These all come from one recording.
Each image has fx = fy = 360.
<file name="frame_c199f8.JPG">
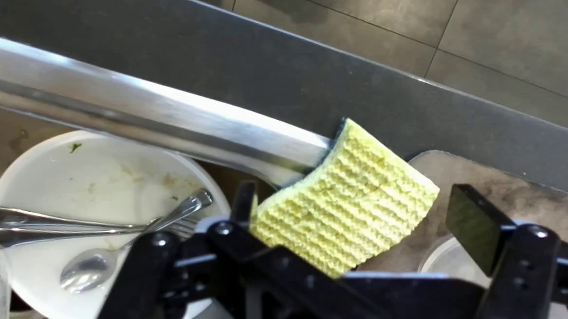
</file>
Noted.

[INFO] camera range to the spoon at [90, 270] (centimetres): 34
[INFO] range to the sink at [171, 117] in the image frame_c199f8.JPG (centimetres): 20
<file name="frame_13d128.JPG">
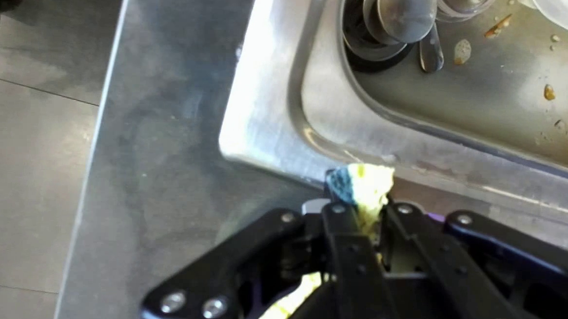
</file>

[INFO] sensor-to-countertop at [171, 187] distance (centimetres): 16
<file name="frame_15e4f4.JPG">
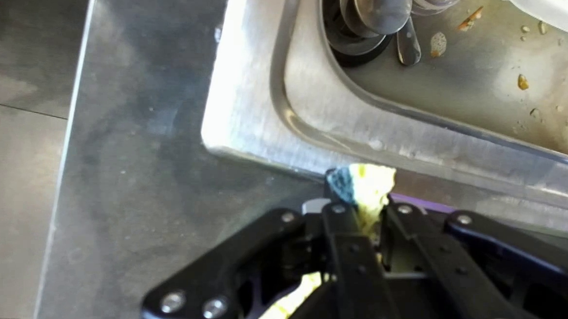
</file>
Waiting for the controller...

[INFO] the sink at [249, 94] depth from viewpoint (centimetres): 15
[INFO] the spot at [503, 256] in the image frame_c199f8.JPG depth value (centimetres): 10
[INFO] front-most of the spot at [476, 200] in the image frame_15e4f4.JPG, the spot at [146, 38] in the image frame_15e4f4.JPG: spot at [146, 38] in the image frame_15e4f4.JPG
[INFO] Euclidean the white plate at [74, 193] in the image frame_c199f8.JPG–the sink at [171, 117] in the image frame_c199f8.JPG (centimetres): 19
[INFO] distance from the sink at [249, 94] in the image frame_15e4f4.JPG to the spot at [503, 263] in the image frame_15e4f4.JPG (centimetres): 11
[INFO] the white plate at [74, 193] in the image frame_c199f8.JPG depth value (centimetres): 33
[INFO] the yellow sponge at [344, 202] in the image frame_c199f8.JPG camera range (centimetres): 20
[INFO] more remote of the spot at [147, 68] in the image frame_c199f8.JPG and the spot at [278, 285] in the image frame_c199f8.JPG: spot at [147, 68] in the image frame_c199f8.JPG
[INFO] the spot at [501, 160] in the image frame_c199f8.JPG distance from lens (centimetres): 23
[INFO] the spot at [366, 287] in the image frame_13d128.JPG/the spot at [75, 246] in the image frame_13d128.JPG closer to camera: spot at [366, 287] in the image frame_13d128.JPG
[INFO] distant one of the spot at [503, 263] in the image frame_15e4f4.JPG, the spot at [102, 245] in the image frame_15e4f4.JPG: spot at [102, 245] in the image frame_15e4f4.JPG
